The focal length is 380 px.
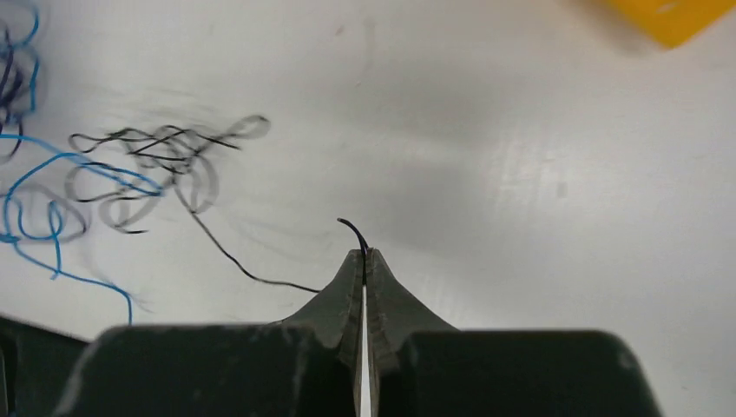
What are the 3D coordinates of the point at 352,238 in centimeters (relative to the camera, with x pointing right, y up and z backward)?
(-0.8, -1.8, -22.0)

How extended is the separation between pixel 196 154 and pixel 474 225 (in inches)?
6.79

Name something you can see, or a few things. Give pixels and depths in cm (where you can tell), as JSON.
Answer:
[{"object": "knot", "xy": [157, 152], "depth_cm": 23.9}, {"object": "thin black cable", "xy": [226, 251]}]

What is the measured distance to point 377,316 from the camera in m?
0.081

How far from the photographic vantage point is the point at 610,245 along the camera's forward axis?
0.189 m

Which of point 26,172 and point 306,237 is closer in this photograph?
point 306,237

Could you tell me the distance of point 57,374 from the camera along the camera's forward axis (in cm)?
29.5

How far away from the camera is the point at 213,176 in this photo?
0.233 meters

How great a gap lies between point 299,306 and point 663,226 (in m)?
0.204

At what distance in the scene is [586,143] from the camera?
0.601 feet

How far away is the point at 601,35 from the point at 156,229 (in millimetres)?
279

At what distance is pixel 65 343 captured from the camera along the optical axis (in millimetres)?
288

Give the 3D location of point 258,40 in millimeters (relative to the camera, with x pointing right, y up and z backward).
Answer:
(-61, 95, -212)

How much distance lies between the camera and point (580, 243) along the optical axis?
0.630 feet

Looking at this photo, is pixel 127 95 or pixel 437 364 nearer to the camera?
pixel 437 364

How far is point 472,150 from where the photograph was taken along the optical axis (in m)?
0.196

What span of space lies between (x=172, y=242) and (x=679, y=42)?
0.935 feet

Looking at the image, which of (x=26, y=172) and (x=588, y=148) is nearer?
(x=588, y=148)
